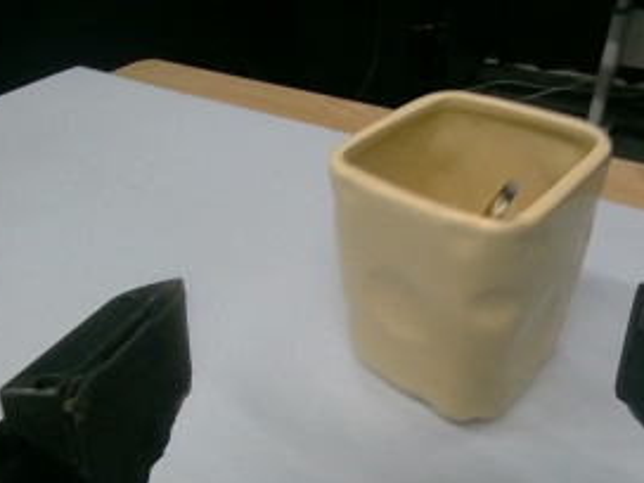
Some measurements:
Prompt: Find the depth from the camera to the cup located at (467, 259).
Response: 15.9 cm

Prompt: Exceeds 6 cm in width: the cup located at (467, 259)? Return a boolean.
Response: true

